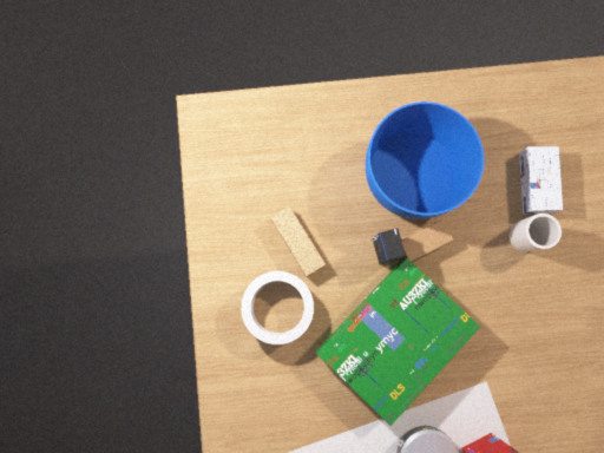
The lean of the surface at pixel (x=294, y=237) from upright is 90 degrees.
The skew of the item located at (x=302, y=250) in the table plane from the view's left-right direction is 58 degrees.
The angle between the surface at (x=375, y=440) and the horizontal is 0 degrees.
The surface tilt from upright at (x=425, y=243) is 90 degrees.
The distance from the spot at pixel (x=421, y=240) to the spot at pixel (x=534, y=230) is 17.7 cm.
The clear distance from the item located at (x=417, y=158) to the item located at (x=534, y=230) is 9.1 cm.
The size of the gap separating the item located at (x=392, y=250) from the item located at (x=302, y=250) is 7.9 cm.
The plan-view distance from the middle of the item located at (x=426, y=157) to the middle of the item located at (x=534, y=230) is 19.3 cm.
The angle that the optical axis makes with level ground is 83 degrees.
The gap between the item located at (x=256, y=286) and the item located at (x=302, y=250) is 1.0 cm.
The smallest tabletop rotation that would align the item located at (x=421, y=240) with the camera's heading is 63 degrees.
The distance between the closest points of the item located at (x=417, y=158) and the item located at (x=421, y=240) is 1.0 cm.
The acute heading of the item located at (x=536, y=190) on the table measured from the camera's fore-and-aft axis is 1 degree.
